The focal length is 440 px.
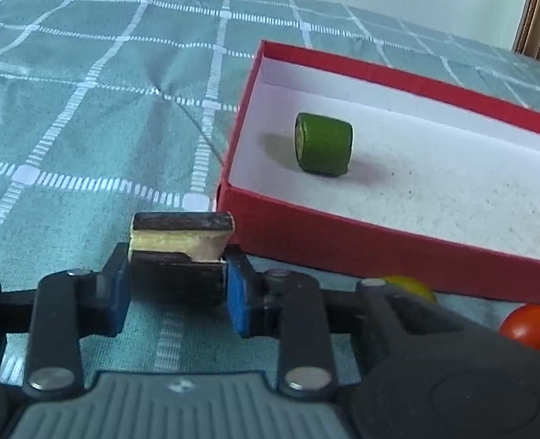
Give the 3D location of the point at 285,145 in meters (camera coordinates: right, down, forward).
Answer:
(0.010, -0.045, 0.266)

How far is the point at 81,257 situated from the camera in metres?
0.168

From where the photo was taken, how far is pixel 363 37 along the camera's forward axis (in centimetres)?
47.0

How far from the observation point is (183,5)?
437mm

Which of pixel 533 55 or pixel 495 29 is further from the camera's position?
pixel 495 29

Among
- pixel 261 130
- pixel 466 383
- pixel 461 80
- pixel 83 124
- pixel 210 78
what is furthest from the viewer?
pixel 461 80

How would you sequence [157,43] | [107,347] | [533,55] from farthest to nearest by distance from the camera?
[533,55], [157,43], [107,347]

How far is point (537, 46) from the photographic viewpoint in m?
0.893

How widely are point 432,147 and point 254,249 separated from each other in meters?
0.181

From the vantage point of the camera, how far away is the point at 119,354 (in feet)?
0.466

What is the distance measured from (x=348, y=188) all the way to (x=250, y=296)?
0.151 meters

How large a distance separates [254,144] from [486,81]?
0.370 meters

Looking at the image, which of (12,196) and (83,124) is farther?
(83,124)

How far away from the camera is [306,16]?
510mm

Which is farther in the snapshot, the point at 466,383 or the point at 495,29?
the point at 495,29

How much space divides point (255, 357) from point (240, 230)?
2.14 inches

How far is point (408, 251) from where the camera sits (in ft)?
0.593

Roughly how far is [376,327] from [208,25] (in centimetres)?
40.4

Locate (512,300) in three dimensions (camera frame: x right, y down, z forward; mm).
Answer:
(129, 47, 202)

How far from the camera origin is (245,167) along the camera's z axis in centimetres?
23.9

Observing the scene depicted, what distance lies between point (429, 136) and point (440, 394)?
0.934 ft

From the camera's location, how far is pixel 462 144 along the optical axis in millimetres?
318

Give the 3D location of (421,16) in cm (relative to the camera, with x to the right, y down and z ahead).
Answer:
(42.7, -51.1, 102.4)
